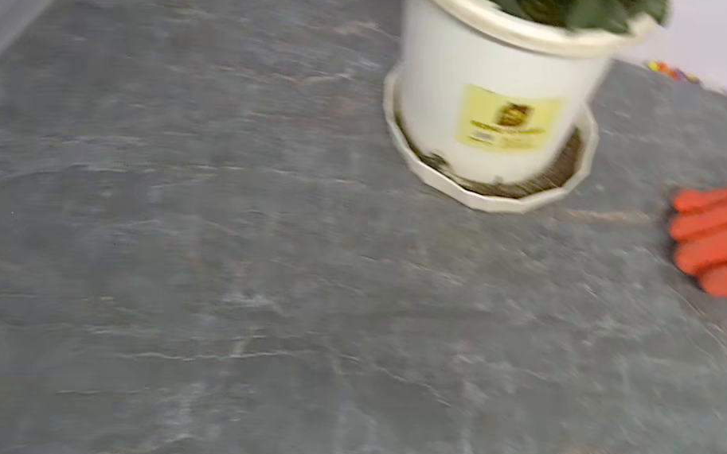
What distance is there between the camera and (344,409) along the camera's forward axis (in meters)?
0.303

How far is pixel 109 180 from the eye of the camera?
37.3 centimetres

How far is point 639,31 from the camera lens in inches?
10.74

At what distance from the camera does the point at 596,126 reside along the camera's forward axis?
432mm

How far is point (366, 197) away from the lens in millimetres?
379

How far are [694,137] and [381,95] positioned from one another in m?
0.282

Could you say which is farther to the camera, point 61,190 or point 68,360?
point 61,190

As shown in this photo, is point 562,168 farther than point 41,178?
Yes

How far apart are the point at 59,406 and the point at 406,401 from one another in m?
0.171

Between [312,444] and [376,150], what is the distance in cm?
19.6

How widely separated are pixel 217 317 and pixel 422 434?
5.15 inches

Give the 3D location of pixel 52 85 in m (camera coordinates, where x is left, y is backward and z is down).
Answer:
(0.200, -0.412, -0.089)

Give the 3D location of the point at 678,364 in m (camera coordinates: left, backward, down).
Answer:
(-0.209, -0.321, 0.086)

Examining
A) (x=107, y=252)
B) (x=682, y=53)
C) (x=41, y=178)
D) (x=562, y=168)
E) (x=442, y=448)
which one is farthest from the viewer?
(x=682, y=53)

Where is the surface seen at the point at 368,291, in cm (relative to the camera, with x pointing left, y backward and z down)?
(-0.6, -34.1, 3.7)

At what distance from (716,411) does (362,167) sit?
28.2 cm

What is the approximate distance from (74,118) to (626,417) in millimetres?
396

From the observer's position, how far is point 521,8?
0.278m

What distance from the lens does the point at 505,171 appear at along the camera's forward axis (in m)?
0.370

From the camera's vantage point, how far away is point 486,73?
1.001ft

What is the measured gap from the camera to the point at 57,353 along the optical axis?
31.6 centimetres

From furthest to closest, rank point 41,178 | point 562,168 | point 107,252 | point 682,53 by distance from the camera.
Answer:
point 682,53 > point 562,168 > point 41,178 > point 107,252

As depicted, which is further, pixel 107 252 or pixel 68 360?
pixel 107 252
